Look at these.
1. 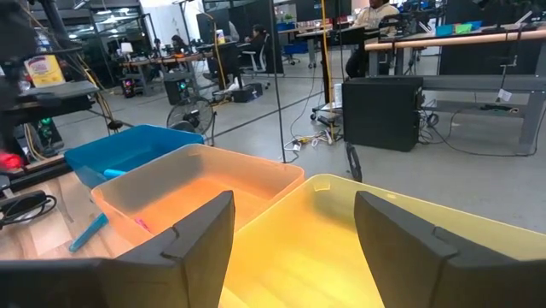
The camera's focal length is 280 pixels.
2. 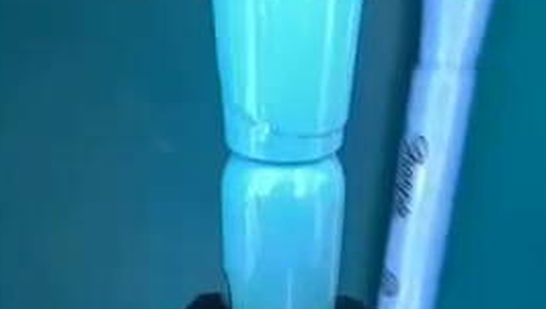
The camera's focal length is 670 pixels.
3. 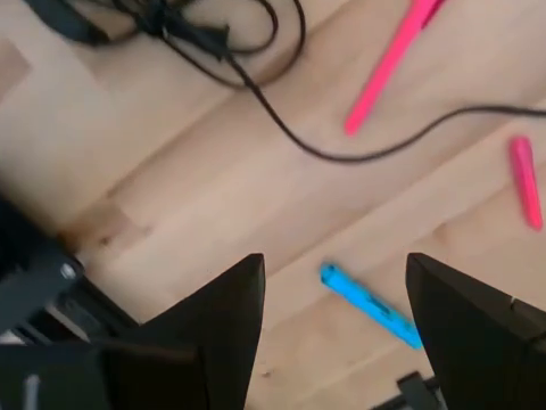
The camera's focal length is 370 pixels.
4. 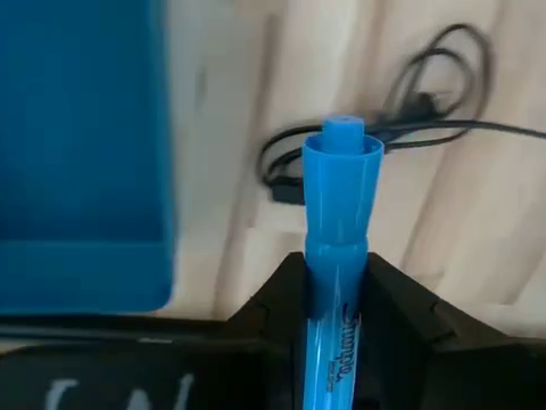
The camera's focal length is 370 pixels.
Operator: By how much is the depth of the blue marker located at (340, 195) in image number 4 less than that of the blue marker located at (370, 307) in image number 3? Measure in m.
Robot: 0.23 m
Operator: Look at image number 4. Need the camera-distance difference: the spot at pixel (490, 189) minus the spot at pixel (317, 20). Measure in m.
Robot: About 0.06 m
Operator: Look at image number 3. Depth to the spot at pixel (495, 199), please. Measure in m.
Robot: About 0.29 m
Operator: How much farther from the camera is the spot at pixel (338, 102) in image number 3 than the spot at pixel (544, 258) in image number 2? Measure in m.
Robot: 0.10 m
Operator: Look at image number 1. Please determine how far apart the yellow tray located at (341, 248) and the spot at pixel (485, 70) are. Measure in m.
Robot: About 2.60 m
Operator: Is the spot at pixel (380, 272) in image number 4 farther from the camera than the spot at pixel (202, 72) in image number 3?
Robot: No
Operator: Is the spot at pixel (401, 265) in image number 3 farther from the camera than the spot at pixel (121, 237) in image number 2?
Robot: Yes
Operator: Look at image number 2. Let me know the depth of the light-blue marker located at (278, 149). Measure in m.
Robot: About 0.08 m
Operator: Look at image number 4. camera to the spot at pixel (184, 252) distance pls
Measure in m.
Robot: About 0.31 m
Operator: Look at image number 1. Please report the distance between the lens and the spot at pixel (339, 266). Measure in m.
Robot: About 0.29 m
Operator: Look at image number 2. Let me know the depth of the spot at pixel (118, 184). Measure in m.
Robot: About 0.19 m
